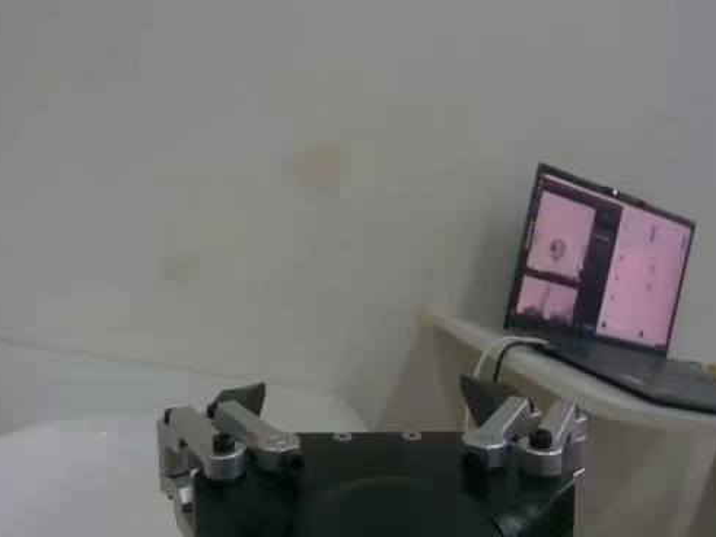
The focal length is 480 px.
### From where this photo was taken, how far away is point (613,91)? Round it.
83 cm

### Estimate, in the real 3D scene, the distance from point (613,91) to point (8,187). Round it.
92 cm

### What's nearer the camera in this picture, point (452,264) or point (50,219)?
point (50,219)

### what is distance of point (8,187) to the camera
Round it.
58 cm

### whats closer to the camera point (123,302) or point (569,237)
point (123,302)

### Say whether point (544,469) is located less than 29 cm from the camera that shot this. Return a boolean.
true

